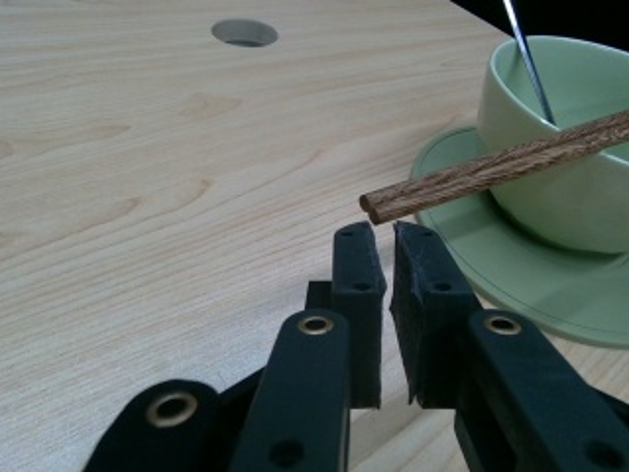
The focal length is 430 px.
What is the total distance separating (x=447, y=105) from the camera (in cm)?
29.6

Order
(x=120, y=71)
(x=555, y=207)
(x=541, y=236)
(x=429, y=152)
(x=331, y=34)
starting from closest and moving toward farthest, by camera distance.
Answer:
(x=555, y=207) → (x=541, y=236) → (x=429, y=152) → (x=120, y=71) → (x=331, y=34)

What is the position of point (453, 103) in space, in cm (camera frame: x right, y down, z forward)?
(10.0, -9.5, 30.0)

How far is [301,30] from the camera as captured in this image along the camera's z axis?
1.147 ft

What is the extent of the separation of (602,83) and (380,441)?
222 millimetres

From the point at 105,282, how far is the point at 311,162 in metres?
0.118

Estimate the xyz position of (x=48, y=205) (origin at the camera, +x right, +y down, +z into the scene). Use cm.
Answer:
(-11.6, -1.3, 19.2)

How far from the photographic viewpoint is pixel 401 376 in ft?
0.509

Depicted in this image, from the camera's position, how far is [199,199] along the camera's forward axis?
205 mm

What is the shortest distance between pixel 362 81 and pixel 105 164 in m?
0.180

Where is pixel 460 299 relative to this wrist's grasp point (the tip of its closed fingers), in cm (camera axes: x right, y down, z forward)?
(1.0, 0.4, -3.8)

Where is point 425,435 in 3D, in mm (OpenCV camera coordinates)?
(38, 68, 142)

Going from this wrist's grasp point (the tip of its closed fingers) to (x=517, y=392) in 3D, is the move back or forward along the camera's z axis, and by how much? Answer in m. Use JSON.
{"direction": "back", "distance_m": 0.058}

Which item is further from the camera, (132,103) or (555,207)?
(132,103)

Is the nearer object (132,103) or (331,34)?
(132,103)

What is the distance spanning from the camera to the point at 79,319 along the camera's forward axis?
0.158 meters

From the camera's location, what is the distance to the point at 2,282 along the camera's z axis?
165mm

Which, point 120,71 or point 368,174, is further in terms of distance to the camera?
point 120,71

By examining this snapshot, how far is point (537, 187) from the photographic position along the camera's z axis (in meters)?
0.172

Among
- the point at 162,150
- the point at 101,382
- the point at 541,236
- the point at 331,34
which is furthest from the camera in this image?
the point at 331,34

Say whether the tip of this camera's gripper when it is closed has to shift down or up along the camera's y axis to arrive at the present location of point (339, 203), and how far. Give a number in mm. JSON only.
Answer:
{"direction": "up", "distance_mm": 24}

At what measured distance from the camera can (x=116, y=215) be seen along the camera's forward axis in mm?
193

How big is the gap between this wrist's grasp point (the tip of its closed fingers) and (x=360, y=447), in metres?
0.066

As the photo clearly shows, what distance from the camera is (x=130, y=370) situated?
0.147 m

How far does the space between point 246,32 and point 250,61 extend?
0.049 m

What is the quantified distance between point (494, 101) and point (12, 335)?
203 mm
